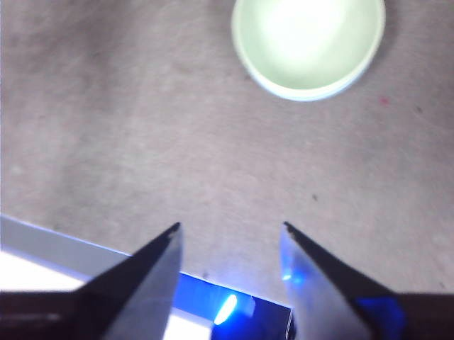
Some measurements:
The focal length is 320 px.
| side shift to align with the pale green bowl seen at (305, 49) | Right by 3.4 inches |
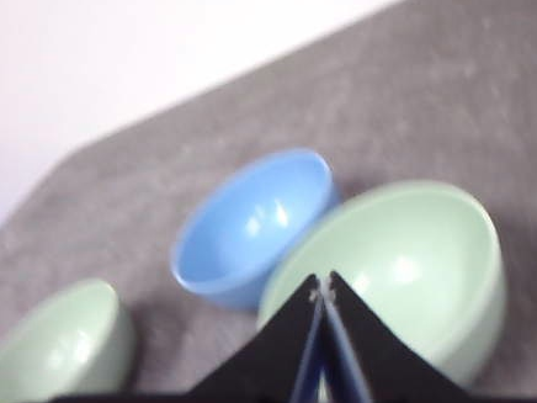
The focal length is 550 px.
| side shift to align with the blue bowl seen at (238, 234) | Left by 2.8 inches |
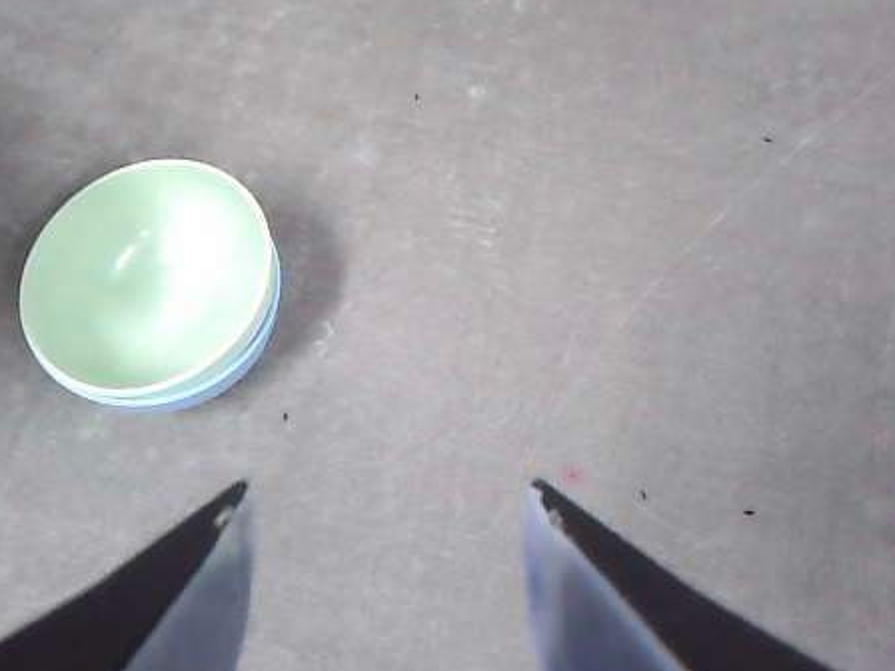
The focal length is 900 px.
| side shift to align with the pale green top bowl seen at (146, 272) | Left by 5.6 inches |
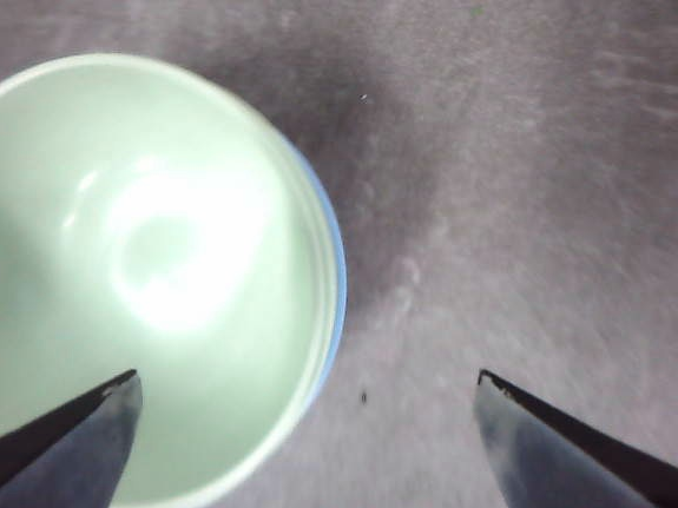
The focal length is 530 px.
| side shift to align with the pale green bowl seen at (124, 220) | Left by 3.1 inches |
